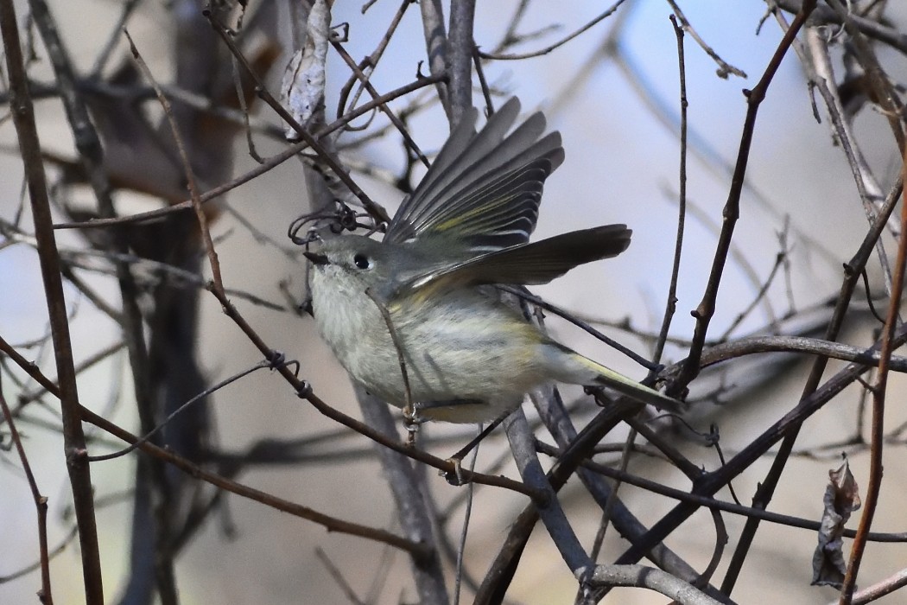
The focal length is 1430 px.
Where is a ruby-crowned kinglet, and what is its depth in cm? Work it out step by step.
Location: (454, 283)
Endpoints: (395, 403), (544, 120)
Apparent size = √((544 - 395)² + (403 - 120)²) = 320 px
Real size ≈ 8.6 cm
Distance from the camera = focal length · real size / apparent size = 1430 · 8.6 / 320 = 38.4 cm
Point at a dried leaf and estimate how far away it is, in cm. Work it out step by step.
Location: (834, 527)
Endpoints: (824, 585), (846, 460)
Apparent size = √((846 - 824)² + (585 - 460)²) = 127 px
Real size ≈ 2.8 cm
Distance from the camera = focal length · real size / apparent size = 1430 · 2.8 / 127 = 31.5 cm
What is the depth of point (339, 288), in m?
0.382
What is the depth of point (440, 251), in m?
0.409
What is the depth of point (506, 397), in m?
0.387
